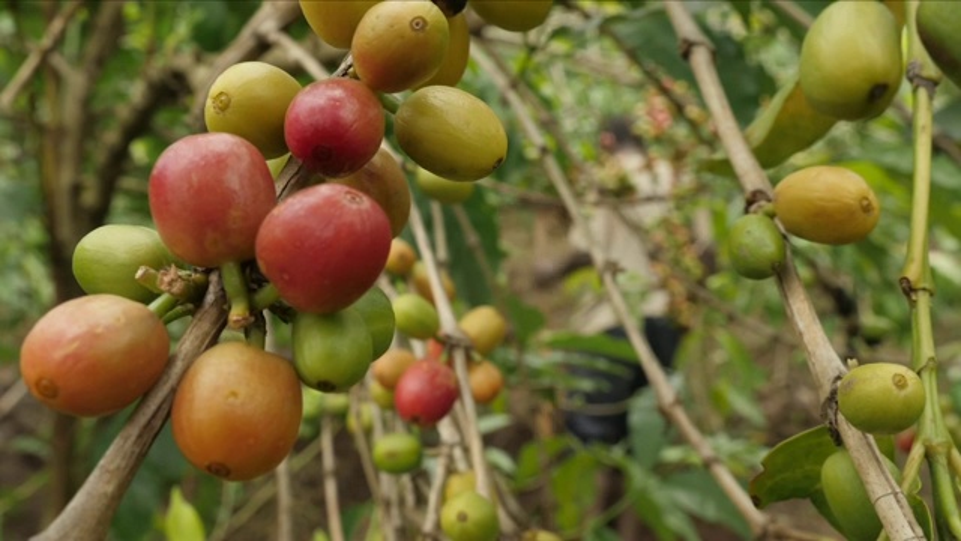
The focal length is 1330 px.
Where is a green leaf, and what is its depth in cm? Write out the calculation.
Position in the image: (792, 468)
Endpoints: (754, 502), (828, 435)
Apparent size = sqrt((828 - 754)^2 + (502 - 435)^2) = 100 px
True size: about 1.4 cm
Depth = focal length * true size / apparent size = 1330 * 1.4 / 100 = 18.6 cm
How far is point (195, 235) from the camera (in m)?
0.146
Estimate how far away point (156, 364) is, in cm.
14.6
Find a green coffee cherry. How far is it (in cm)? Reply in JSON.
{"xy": [756, 247], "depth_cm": 17.8}
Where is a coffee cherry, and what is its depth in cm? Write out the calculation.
Position in the image: (93, 355)
Endpoints: (21, 373), (168, 337)
Apparent size = sqrt((168 - 21)^2 + (373 - 337)^2) = 151 px
True size: about 1.6 cm
Depth = focal length * true size / apparent size = 1330 * 1.6 / 151 = 14.1 cm
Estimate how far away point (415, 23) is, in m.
0.155
